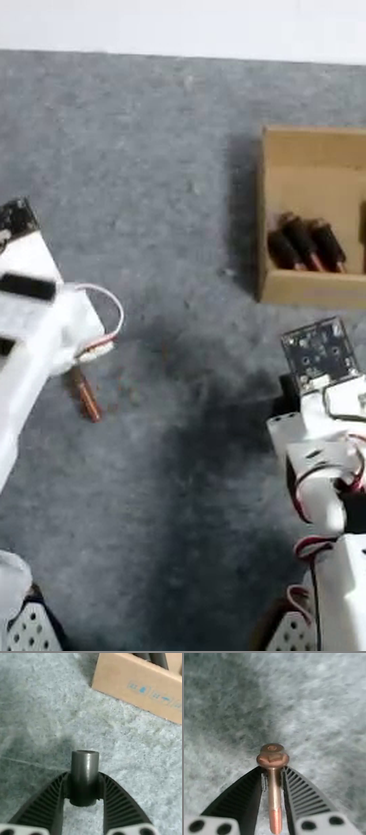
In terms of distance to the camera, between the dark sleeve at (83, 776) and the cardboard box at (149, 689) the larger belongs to the cardboard box.
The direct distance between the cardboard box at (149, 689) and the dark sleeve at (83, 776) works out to 0.10 metres.
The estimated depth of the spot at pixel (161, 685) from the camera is 0.14 metres.
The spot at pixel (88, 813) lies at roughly 0.14 metres from the camera.
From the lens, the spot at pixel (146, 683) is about 0.14 metres away.
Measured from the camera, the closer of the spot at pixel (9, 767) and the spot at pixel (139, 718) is the spot at pixel (9, 767).
